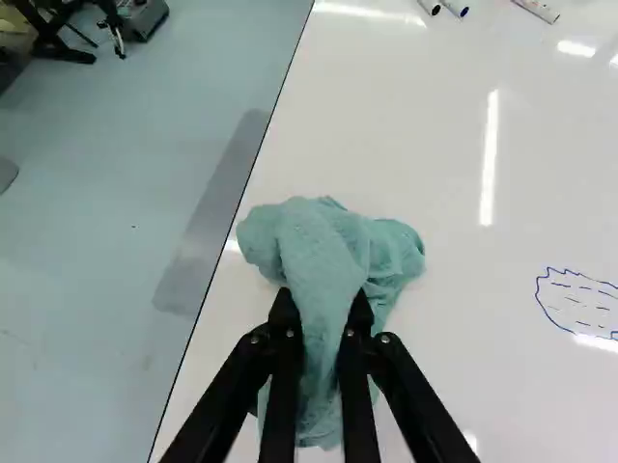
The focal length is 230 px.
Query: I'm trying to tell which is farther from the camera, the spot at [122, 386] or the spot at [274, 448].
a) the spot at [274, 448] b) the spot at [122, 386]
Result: b
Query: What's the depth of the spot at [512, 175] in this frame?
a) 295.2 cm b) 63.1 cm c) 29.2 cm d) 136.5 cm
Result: c
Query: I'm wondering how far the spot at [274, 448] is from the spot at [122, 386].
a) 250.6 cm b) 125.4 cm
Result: b
